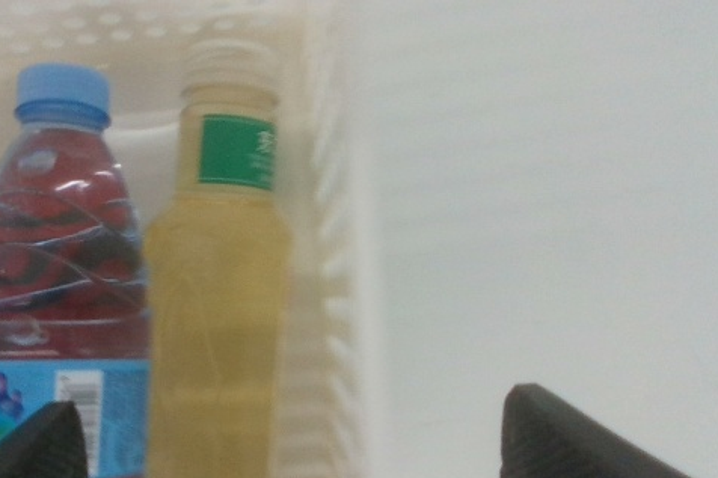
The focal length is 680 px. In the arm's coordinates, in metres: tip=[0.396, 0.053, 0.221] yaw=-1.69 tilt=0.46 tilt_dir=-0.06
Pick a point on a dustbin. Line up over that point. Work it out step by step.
Dustbin: at (331, 226)
Spot straight below the gripper: (305, 379)
Error right in the image ≈ 0.015 m
Error up in the image ≈ 0.069 m
Image right, in the arm's axes = (cos(yaw), sin(yaw)) = (cos(-1.69), sin(-1.69)) = (-0.119, -0.993)
Image up, in the arm's axes = (-sin(yaw), cos(yaw)) = (0.993, -0.119)
Move = error right × image right + error up × image up = 0.015 × (-0.119, -0.993) + 0.069 × (0.993, -0.119) = (0.067, -0.023) m
Target = tip + move = (0.396, 0.053) + (0.067, -0.023) = (0.463, 0.030) m
Length of the move = √(0.067² + (-0.023)²) = 0.071 m
Lined up already (within 0.02 m)? 0.071 ≥ 0.02, so no
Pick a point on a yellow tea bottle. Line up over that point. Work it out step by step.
Yellow tea bottle: at (220, 347)
Spot straight below the gripper: (305, 379)
Error right in the image ≈ -0.028 m
Error up in the image ≈ 0.017 m
Image right, in the arm's axes = (cos(yaw), sin(yaw)) = (cos(-1.69), sin(-1.69)) = (-0.119, -0.993)
Image up, in the arm's axes = (-sin(yaw), cos(yaw)) = (0.993, -0.119)
Move = error right × image right + error up × image up = -0.028 × (-0.119, -0.993) + 0.017 × (0.993, -0.119) = (0.020, 0.026) m
Target = tip + move = (0.396, 0.053) + (0.020, 0.026) = (0.416, 0.079) m
Length of the move = √(0.020² + 0.026²) = 0.033 m
Lined up already (within 0.02 m)? 0.033 ≥ 0.02, so no
